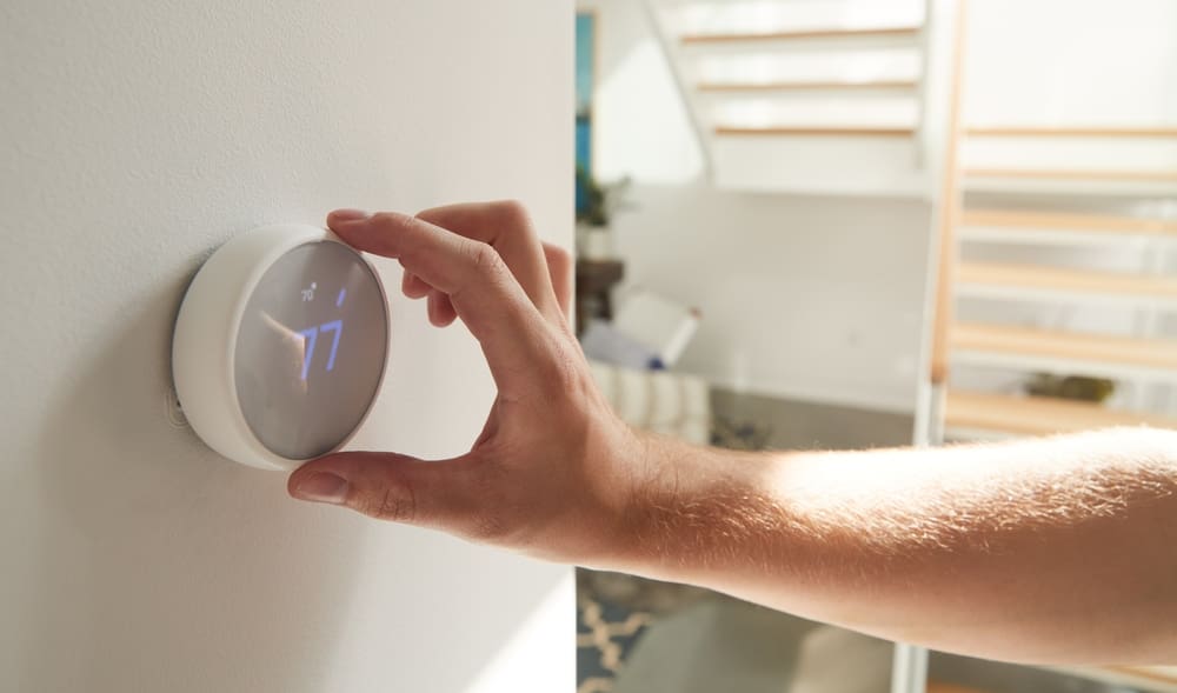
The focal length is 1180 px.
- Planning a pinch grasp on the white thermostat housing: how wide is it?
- 82 mm.
